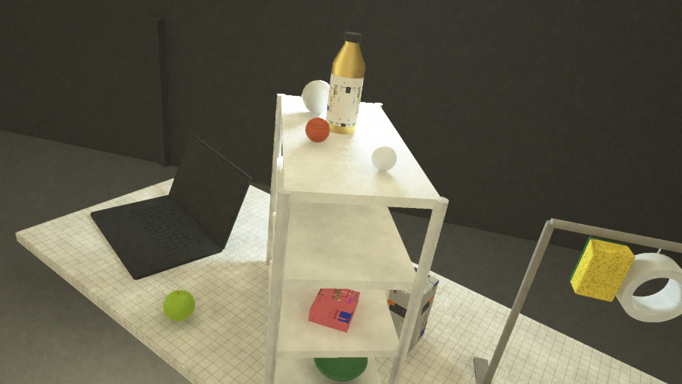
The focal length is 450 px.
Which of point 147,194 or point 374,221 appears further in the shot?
point 147,194

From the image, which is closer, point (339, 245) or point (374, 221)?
point (339, 245)

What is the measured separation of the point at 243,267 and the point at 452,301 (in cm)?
56.3

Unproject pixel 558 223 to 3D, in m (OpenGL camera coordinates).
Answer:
(0.361, -0.052, -0.748)

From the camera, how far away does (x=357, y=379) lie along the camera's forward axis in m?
0.91

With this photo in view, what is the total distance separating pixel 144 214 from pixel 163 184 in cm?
22.1

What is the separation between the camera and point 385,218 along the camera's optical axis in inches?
34.99

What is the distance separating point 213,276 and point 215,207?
219 mm

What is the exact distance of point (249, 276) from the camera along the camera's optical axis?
1.17 m

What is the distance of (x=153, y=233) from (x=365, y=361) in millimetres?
710

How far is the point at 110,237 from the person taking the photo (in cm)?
122.1

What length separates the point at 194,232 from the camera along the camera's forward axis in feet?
4.24

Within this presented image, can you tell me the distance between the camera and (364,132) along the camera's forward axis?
868 millimetres

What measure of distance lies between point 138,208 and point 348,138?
842mm

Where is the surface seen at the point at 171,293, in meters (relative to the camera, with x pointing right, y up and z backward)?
(-0.373, -0.224, -0.992)

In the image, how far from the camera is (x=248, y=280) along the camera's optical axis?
1.16 metres

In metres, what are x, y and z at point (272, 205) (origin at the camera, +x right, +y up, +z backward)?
(-0.172, -0.034, -1.139)

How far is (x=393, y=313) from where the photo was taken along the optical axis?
3.178 ft

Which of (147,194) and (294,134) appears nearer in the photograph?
(294,134)

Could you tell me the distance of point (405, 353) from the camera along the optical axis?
781 mm

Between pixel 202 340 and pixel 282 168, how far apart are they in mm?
412
